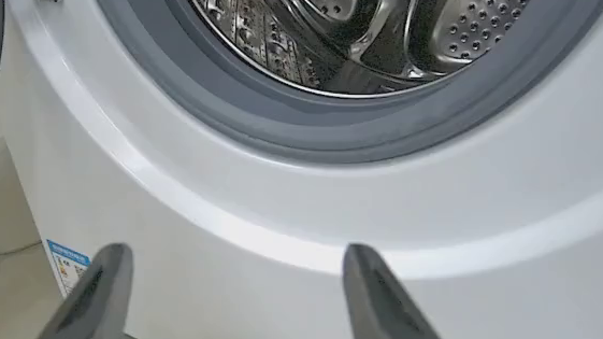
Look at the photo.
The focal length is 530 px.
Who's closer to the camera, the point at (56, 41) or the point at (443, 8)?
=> point at (56, 41)
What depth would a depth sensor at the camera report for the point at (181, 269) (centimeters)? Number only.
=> 47.1
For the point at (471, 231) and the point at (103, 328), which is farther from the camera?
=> point at (471, 231)
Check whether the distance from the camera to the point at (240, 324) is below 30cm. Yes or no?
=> no
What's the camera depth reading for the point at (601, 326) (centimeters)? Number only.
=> 31.6
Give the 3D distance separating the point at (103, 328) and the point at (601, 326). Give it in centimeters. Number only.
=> 31.6
